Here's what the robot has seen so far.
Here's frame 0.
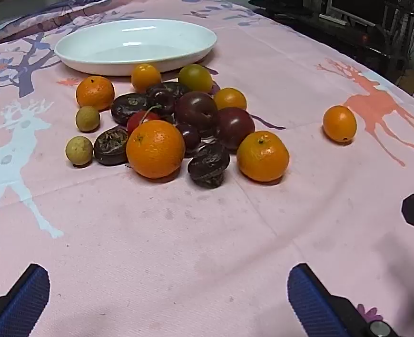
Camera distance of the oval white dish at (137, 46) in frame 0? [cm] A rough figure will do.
around 46 cm
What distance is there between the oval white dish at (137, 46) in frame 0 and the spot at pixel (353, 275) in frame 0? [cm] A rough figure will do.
around 46 cm
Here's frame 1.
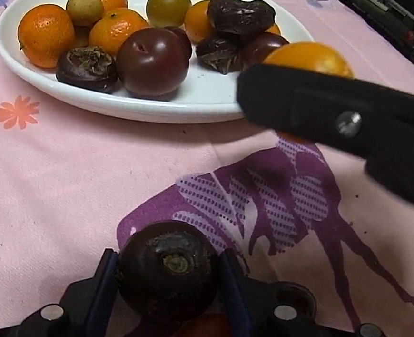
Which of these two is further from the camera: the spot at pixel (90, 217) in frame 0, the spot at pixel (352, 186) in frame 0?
the spot at pixel (352, 186) in frame 0
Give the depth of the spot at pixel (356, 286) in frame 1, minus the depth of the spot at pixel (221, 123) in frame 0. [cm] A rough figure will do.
-12 cm
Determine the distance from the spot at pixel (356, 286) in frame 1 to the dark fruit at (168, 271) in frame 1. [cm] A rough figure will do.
around 11 cm
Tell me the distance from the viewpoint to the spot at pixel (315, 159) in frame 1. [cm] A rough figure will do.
around 18 cm
